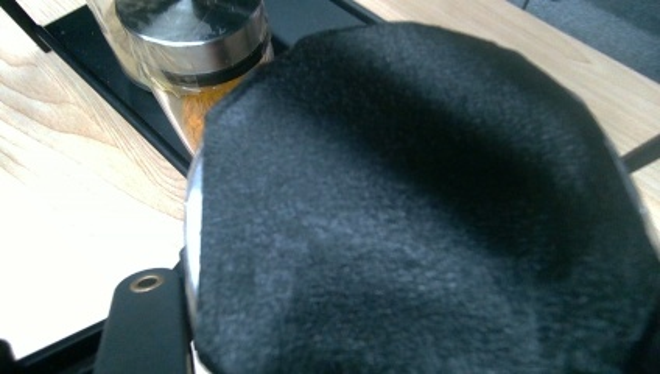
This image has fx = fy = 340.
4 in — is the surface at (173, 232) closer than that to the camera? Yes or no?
No.

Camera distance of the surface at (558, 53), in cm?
~29.5 cm.

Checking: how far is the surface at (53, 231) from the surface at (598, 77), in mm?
~425 mm.

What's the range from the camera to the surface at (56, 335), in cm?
~18.5 cm.

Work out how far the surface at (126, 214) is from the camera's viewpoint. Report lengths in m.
~0.216 m.

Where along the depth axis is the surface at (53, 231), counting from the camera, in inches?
~8.3 in.

